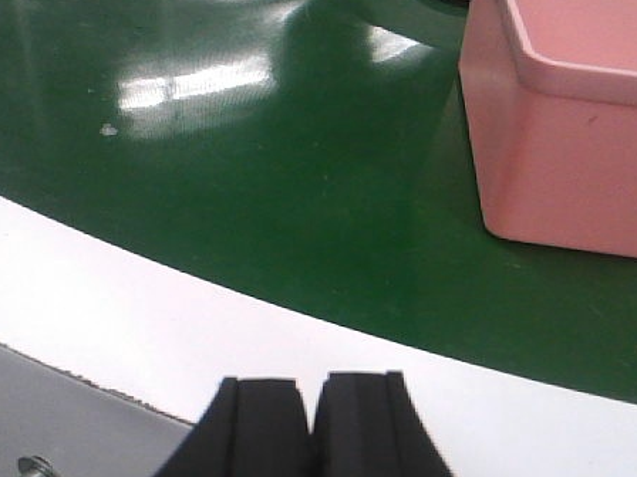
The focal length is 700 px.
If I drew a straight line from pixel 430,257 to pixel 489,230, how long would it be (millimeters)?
approximately 41 millimeters
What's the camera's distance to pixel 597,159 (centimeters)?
approximately 32.4 centimeters
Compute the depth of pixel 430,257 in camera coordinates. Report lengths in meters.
approximately 0.347 meters
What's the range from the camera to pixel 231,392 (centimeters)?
approximately 10.7 centimeters
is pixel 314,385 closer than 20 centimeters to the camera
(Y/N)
N
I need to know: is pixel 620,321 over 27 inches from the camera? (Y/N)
N
